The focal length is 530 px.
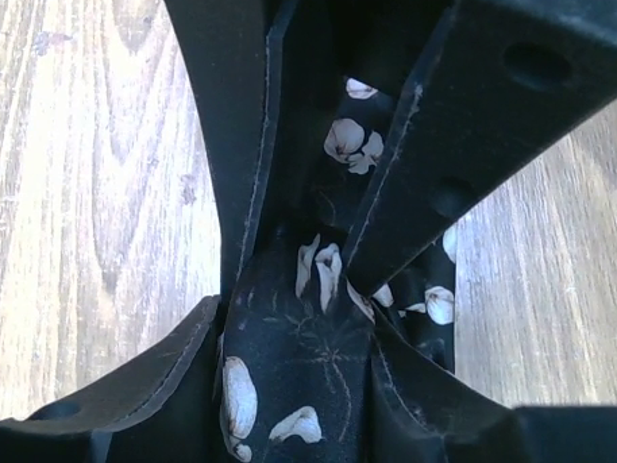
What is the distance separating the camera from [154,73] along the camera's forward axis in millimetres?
196

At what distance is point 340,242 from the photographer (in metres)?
0.120

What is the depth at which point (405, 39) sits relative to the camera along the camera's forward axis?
104 millimetres

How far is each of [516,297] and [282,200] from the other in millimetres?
91

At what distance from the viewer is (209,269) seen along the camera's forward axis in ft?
0.568

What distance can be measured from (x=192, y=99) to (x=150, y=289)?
7.0 centimetres

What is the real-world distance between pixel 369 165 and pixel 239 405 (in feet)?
0.296

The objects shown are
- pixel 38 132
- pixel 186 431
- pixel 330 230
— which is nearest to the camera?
pixel 186 431

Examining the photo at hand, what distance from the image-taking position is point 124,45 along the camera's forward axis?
200 mm

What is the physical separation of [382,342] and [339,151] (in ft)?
0.252

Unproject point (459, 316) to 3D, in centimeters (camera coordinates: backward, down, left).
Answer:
(-16.6, 2.7, -4.8)

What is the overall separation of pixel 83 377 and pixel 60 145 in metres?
0.082

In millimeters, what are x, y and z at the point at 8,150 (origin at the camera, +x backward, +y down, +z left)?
(-188, -29, 106)

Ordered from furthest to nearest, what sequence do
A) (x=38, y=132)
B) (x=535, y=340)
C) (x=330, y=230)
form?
(x=38, y=132)
(x=535, y=340)
(x=330, y=230)

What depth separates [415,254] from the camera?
0.103 meters

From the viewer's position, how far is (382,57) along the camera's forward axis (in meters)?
0.118

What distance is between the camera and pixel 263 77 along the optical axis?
0.085 meters

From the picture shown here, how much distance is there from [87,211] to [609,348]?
0.577 ft

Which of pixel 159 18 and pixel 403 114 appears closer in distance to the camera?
pixel 403 114

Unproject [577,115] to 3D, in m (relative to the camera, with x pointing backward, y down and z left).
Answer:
(-0.062, -0.014, -0.032)

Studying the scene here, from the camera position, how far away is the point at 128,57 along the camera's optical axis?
198 mm

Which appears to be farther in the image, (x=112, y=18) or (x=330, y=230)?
(x=112, y=18)

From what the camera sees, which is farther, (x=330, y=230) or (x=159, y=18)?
(x=159, y=18)
